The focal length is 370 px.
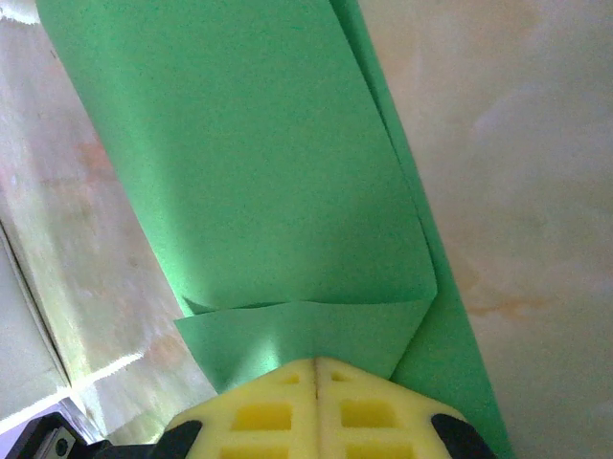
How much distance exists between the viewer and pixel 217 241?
106 mm

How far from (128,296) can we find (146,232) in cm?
6.1

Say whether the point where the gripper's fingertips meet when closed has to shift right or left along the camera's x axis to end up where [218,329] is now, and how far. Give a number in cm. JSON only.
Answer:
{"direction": "left", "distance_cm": 3.1}

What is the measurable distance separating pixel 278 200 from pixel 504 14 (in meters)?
0.053

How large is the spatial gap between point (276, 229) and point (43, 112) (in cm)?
16.2

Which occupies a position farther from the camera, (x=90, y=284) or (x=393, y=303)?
(x=90, y=284)

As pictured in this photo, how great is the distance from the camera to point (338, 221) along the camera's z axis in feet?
0.243

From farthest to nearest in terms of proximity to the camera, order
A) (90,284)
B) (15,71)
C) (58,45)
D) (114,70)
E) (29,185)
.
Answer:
(29,185) → (90,284) → (15,71) → (58,45) → (114,70)

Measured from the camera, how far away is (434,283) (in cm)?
6.4

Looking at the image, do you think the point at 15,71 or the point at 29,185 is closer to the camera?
the point at 15,71

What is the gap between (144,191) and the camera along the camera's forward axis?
0.127 m

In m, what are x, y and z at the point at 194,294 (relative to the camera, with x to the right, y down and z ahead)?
(-0.039, 0.022, 0.127)

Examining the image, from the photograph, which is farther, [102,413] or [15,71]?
[102,413]

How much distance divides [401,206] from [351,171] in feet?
0.037

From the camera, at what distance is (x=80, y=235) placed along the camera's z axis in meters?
0.204

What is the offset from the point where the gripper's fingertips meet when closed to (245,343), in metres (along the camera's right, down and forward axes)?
(-0.021, -0.002, 0.019)

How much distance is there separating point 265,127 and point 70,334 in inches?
13.29

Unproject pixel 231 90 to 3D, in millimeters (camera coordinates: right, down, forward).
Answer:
(-17, -31, 82)

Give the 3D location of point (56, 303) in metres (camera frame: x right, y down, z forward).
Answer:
(-0.219, 0.064, 0.320)

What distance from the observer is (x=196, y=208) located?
10.7cm

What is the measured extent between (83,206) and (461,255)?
7.26 inches

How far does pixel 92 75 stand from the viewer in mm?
124

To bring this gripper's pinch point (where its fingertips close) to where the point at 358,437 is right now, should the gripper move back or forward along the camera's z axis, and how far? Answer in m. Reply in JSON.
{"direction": "back", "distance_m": 0.034}

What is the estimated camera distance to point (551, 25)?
0.142 ft

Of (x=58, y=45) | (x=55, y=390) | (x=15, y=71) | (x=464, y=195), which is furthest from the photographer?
(x=55, y=390)

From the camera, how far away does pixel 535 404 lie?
5.9 cm

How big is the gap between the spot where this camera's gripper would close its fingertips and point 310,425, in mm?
32
